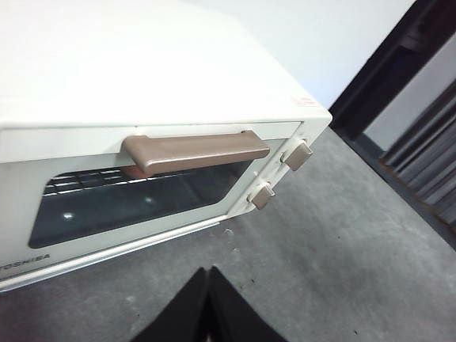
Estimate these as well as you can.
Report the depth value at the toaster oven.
The depth is 0.224 meters.
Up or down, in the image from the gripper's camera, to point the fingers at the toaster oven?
Up from the camera's view.
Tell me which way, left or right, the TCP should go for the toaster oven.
Left, as far as I can tell.
